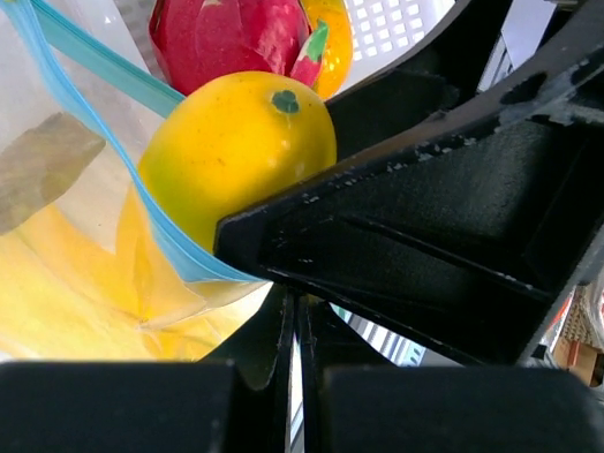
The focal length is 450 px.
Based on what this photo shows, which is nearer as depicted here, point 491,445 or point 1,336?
point 491,445

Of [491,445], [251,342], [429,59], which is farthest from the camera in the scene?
[429,59]

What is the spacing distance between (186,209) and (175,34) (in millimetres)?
152

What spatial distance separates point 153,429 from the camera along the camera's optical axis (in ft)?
0.099

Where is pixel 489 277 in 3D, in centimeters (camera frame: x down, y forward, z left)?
(1.2, 10.3, -4.3)

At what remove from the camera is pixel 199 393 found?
0.032m

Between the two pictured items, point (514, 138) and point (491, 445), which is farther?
point (514, 138)

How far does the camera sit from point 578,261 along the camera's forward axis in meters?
0.091

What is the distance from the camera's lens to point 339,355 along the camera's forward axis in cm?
8.2

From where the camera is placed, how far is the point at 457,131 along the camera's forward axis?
88mm

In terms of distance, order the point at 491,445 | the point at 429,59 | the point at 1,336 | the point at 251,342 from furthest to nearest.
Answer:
the point at 1,336 → the point at 429,59 → the point at 251,342 → the point at 491,445

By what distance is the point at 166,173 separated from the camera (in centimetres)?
13.3

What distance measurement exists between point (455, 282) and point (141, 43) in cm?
25.1

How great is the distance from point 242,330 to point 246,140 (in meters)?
0.057

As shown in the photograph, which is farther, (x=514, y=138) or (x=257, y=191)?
(x=257, y=191)

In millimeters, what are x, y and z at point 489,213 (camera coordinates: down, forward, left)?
(-3, 101, -43)

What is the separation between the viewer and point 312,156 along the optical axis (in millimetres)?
132

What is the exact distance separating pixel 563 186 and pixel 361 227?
0.045 meters

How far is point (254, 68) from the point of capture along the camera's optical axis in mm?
238

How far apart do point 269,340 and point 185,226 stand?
0.055 meters

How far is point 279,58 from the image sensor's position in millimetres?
244

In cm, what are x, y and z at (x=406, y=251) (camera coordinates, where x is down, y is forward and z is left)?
(0.6, 10.7, -2.5)

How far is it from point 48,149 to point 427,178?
22.6 centimetres
